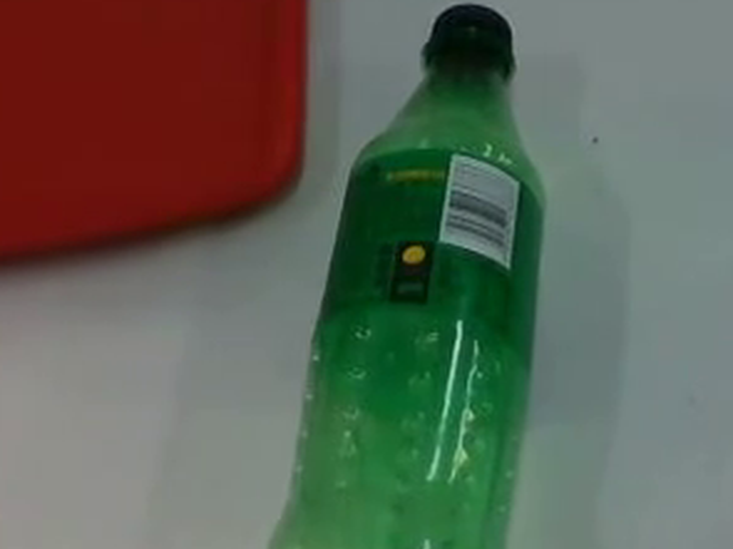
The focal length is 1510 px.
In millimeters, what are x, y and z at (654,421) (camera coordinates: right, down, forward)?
(87, 44, 451)

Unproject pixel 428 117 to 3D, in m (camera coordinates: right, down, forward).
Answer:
(0.019, -0.049, 0.469)

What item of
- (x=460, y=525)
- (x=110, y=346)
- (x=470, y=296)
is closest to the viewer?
(x=460, y=525)

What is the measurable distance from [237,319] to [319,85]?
0.11m

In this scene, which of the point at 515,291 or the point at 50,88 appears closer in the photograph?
the point at 515,291

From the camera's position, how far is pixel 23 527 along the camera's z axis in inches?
17.75

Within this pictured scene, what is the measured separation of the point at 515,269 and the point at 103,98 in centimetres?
19.2

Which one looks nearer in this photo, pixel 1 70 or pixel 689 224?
pixel 689 224

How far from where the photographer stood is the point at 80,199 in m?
0.52

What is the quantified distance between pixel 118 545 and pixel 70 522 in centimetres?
1.7

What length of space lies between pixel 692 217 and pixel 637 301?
41 millimetres

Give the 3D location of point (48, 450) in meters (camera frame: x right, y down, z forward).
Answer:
(-0.094, 0.053, 0.467)

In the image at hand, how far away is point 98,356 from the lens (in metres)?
0.49

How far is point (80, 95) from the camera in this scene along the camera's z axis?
55.6 centimetres

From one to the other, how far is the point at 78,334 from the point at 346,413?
0.13m

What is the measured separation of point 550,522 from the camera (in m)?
0.43

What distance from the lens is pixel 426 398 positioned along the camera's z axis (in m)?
0.40

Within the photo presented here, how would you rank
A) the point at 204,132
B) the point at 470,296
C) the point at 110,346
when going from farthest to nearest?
the point at 204,132 → the point at 110,346 → the point at 470,296

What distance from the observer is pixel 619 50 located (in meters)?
0.55

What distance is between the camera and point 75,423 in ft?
1.55

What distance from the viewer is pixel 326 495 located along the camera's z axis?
384 mm

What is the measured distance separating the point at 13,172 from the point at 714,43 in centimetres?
25.3

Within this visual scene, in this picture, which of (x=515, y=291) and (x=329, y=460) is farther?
(x=515, y=291)
